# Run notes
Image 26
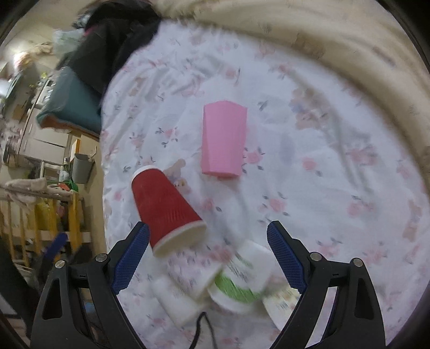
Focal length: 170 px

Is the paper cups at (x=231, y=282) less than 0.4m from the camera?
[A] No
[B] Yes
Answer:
[B] Yes
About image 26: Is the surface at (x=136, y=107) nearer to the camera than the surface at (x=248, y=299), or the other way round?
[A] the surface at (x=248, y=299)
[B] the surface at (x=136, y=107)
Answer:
[A] the surface at (x=248, y=299)
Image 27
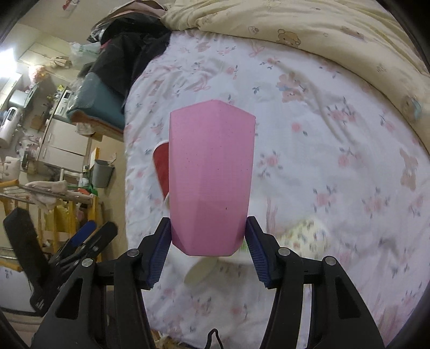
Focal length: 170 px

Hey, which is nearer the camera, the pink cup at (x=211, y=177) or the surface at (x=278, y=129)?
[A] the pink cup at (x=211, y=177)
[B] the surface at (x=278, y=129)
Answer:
[A] the pink cup at (x=211, y=177)
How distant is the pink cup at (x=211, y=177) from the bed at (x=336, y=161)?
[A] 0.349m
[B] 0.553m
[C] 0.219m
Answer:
[C] 0.219m
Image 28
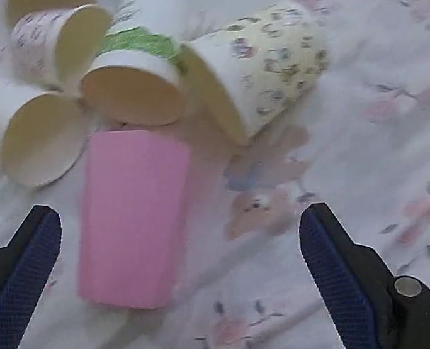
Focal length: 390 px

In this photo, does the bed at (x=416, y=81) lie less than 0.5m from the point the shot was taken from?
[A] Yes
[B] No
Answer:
[A] Yes
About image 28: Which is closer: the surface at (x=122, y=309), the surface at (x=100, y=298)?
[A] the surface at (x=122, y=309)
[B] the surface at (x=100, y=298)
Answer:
[B] the surface at (x=100, y=298)
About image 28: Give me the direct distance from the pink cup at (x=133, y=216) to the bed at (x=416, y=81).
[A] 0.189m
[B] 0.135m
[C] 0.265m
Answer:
[A] 0.189m
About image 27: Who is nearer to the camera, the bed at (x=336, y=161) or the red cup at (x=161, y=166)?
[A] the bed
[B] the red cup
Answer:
[A] the bed
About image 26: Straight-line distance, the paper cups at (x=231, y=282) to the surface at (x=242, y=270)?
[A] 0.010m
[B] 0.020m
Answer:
[B] 0.020m
